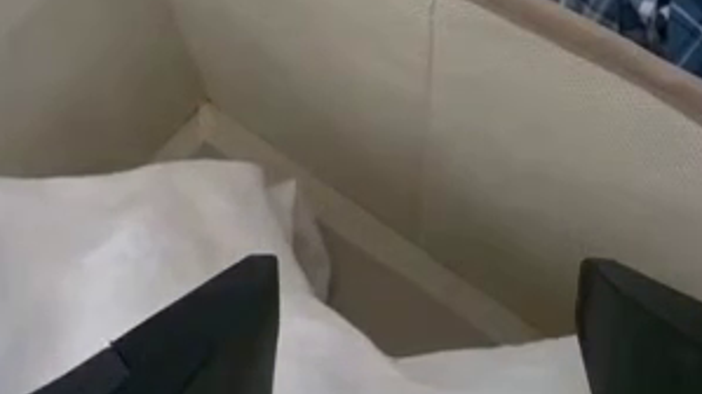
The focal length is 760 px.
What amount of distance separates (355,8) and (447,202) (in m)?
0.100

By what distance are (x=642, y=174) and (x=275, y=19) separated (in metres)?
0.144

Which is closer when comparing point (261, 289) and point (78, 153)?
point (261, 289)

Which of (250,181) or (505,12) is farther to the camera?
(250,181)

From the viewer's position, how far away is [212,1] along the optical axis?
0.306m

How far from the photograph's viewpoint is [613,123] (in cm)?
19.2

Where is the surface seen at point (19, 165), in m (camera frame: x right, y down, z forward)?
(-0.144, -0.014, 0.326)

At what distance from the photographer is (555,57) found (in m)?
0.188

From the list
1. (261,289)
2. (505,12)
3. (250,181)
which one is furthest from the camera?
(250,181)

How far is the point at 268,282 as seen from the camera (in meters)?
0.101

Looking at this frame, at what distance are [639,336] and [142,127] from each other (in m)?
0.334

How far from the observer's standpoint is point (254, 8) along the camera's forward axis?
0.285 meters

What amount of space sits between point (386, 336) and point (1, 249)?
202 mm

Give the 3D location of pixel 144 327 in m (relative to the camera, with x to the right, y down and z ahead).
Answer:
(-0.022, 0.014, 0.082)

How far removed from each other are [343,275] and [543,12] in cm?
21.2

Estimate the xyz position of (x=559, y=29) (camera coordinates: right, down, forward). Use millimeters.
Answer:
(50, -41, 183)

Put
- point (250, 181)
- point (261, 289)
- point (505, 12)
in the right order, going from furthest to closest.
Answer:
point (250, 181) > point (505, 12) > point (261, 289)

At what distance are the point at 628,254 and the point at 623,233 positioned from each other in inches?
0.46

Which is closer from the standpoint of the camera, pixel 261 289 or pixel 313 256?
pixel 261 289

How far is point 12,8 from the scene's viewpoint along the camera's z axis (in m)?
0.275

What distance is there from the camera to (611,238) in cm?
23.7

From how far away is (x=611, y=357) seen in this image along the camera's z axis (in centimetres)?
9.5

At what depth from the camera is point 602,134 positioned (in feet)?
0.651
